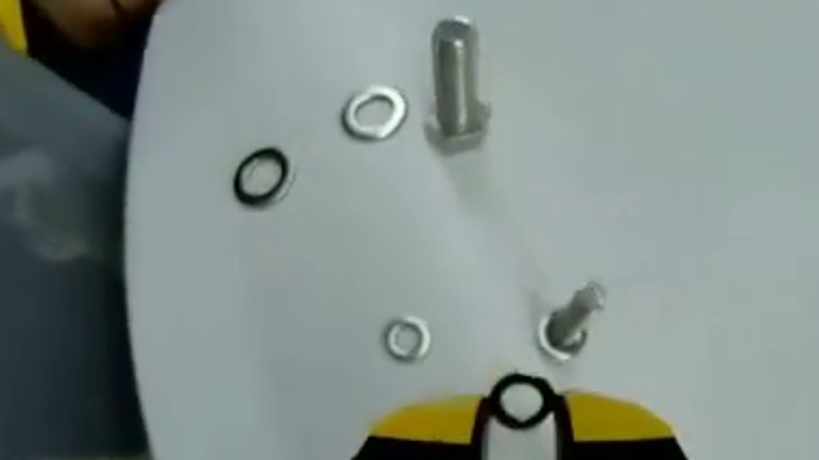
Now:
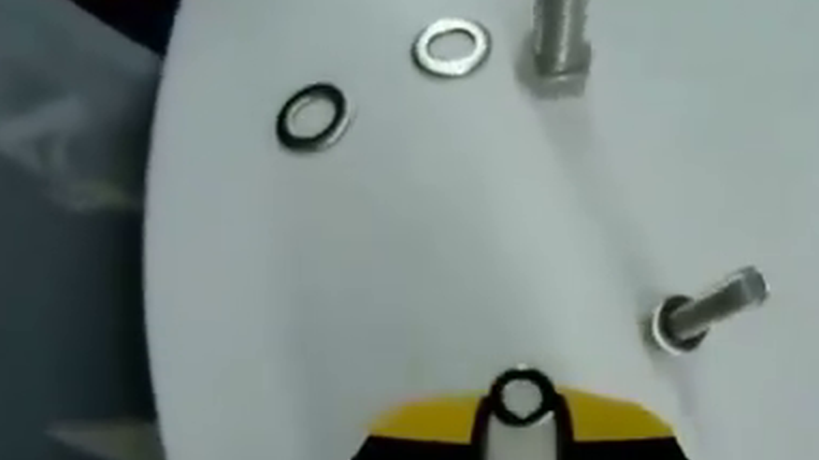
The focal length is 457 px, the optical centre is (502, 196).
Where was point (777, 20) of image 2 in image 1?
[669, 61]
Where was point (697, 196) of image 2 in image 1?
[583, 228]
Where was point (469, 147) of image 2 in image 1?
[391, 199]
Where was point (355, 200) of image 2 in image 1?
[301, 247]
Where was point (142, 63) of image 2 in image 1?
[108, 122]
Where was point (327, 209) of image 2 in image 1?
[279, 255]
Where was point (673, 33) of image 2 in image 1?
[568, 85]
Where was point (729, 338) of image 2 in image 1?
[615, 344]
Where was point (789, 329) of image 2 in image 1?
[672, 335]
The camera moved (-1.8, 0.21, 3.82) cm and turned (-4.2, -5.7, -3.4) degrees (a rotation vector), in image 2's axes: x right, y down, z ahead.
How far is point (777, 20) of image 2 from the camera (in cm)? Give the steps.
In image 1: (669, 61)
Lens distortion: too large to triangulate
Estimated depth ≈ 21.1 cm
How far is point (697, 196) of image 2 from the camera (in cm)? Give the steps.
In image 1: (583, 228)
Lens distortion: too large to triangulate
Estimated depth ≈ 16.5 cm
